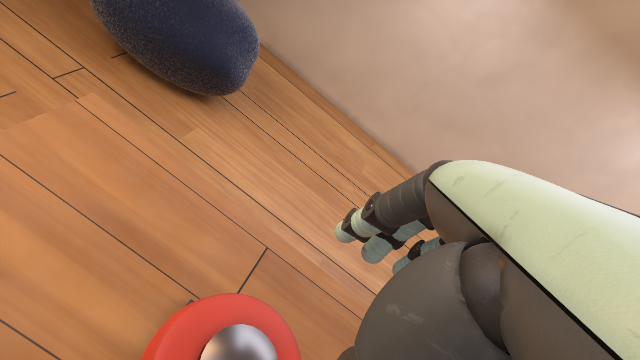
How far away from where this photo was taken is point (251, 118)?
1.695 m

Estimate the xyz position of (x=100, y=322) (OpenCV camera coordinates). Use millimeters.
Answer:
(-187, 122, 293)

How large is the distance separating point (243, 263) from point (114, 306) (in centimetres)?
13.3

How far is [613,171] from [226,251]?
7.380ft

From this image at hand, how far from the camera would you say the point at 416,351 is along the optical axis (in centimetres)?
7.2

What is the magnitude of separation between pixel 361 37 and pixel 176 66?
102.9 centimetres

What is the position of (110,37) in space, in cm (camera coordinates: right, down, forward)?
(-90.7, -61.7, 148.7)

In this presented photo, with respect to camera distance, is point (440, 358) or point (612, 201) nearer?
point (440, 358)

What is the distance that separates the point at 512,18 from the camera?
1.638m

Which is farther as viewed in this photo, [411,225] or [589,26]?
[589,26]

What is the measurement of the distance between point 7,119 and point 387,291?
1406 mm

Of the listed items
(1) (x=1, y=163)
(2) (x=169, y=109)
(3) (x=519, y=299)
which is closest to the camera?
(3) (x=519, y=299)

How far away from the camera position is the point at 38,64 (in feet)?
4.025

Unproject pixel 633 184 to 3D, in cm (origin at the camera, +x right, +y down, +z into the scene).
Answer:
(170.2, 2.4, 186.5)

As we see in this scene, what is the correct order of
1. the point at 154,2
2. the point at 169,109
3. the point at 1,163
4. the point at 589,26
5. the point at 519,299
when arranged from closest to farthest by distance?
the point at 519,299
the point at 1,163
the point at 154,2
the point at 169,109
the point at 589,26

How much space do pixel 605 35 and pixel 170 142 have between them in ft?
6.423

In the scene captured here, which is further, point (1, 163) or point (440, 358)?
point (1, 163)

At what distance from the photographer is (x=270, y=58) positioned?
210.7 centimetres

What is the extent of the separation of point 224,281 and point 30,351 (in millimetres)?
163

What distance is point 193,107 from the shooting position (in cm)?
152.3

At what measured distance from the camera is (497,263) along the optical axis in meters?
0.069

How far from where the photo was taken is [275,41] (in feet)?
6.911

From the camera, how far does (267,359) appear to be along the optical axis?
25.0 centimetres
